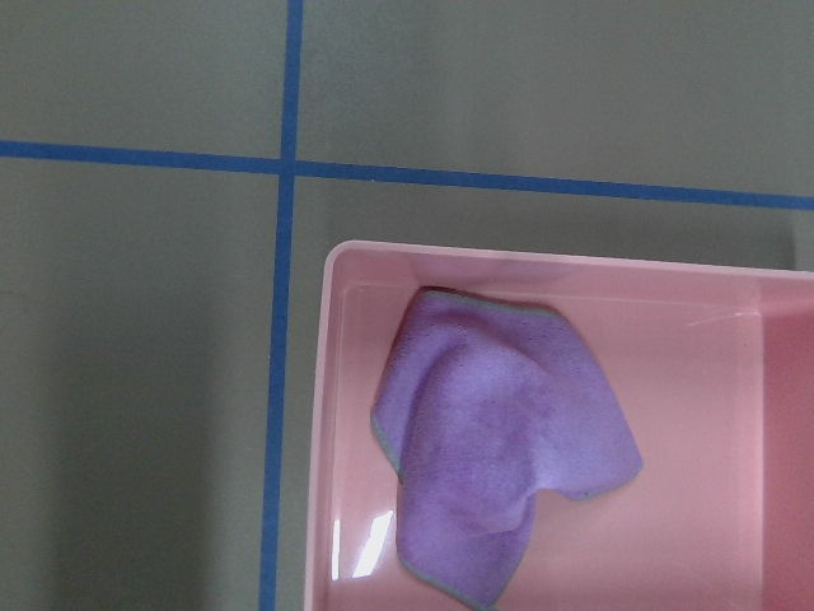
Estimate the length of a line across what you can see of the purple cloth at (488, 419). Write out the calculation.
Real size ≈ 15.8 cm
Opposite edges: (397, 504), (579, 336)
Size in the image = √((579 - 397)² + (504 - 336)²) = 248 px
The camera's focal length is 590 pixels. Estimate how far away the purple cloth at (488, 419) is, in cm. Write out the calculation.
Depth = focal length · real size / size in the image = 590 · 15.8 / 248 = 37.6 cm
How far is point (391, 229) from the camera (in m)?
0.391
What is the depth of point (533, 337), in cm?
37.8
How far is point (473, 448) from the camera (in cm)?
34.2
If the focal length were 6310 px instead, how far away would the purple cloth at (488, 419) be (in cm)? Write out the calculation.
Depth = focal length · real size / size in the image = 6310 · 15.8 / 248 = 402.0 cm
